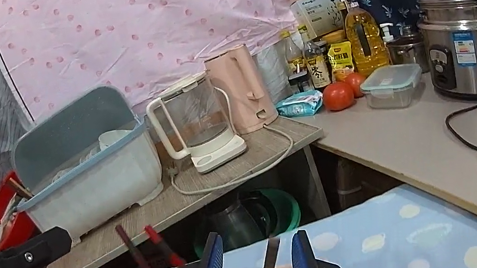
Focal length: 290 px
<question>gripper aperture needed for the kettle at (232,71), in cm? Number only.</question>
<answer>10.6</answer>
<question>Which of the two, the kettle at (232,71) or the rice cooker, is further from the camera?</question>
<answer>kettle</answer>
